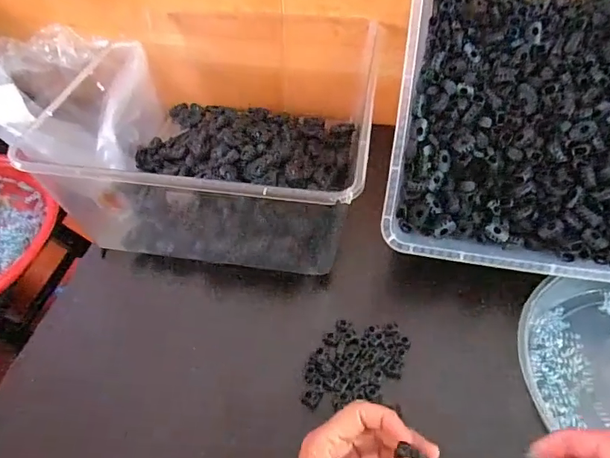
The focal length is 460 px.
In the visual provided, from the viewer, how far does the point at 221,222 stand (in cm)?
46.6

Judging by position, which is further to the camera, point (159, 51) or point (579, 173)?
point (159, 51)

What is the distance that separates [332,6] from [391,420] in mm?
445

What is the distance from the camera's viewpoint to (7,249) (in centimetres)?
49.4

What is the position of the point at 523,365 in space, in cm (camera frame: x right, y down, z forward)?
(17.7, 11.0, 37.5)

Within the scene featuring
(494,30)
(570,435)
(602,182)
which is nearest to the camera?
(570,435)

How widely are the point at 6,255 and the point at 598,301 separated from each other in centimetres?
59.8

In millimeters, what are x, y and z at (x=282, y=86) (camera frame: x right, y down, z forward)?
(-31, -192, 617)

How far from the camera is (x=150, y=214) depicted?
485 mm

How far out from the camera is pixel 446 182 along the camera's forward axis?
17.37 inches

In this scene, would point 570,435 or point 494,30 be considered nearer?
point 570,435

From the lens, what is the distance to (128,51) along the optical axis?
1.915 feet

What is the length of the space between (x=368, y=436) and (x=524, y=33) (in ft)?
1.343

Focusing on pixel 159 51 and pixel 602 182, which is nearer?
pixel 602 182

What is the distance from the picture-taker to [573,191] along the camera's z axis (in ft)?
1.375

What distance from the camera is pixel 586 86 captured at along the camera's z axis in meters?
0.431

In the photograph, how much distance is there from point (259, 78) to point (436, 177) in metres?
0.298

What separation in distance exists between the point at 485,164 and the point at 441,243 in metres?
0.088

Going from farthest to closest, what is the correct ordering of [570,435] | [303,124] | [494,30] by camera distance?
1. [303,124]
2. [494,30]
3. [570,435]

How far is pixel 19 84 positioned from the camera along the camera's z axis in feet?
2.052

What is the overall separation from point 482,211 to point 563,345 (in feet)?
0.450

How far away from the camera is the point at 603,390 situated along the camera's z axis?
0.387 m

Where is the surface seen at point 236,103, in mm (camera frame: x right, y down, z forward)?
(-97, -175, 644)
